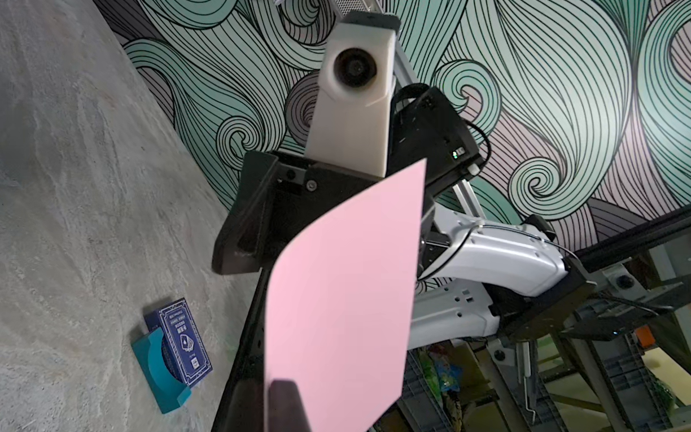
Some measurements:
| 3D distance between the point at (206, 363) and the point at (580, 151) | 74 cm |
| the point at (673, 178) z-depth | 82 cm |
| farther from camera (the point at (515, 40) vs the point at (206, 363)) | The point at (515, 40) |
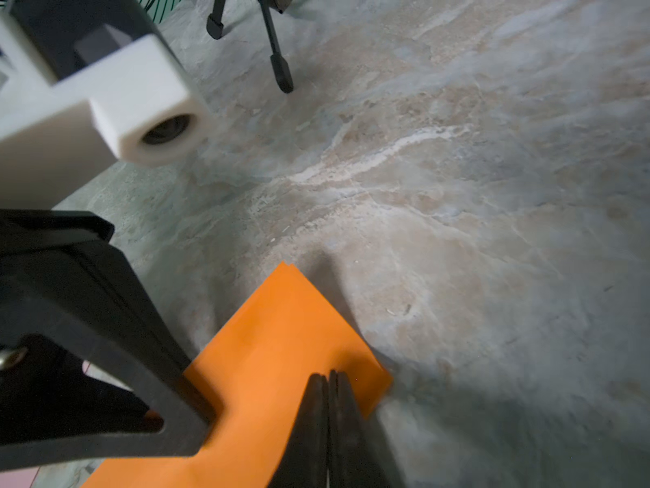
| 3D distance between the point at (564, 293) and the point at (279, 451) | 11 cm |
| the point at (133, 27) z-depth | 8 cm |
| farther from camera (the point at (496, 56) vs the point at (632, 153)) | The point at (496, 56) |
